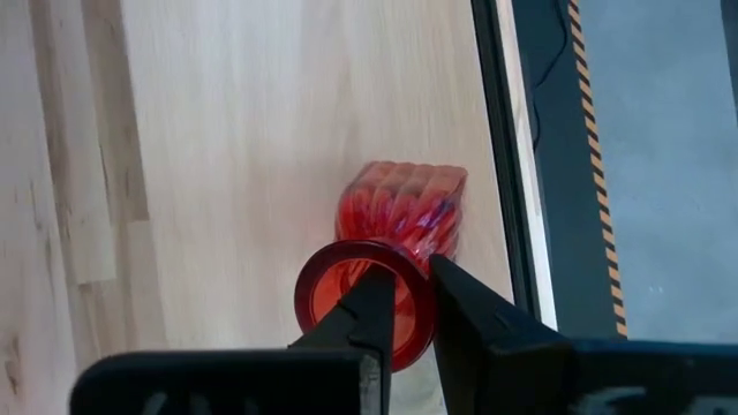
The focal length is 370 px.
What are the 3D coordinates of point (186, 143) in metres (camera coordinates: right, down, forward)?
(-0.105, -0.036, 0.204)

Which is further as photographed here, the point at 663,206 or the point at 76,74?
the point at 663,206

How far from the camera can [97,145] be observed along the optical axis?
337 mm

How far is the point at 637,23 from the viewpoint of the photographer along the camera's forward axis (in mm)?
1277

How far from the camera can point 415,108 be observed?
0.21 metres

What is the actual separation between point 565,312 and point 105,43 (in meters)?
1.33

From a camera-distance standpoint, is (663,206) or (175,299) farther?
(663,206)

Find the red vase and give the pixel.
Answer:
(397, 231)

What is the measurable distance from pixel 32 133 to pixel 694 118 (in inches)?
67.97

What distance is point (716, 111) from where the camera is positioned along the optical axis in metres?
1.30

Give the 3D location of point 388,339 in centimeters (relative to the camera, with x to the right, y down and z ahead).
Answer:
(0.2, 2.4, 6.8)

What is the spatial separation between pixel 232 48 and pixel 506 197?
261 mm

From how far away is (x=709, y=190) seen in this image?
1.29 metres

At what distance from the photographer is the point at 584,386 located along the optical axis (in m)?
0.04

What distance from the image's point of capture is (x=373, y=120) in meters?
0.21

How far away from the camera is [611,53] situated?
1266 millimetres

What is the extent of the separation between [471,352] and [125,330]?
373 millimetres

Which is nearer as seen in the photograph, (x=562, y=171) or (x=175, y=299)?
(x=175, y=299)
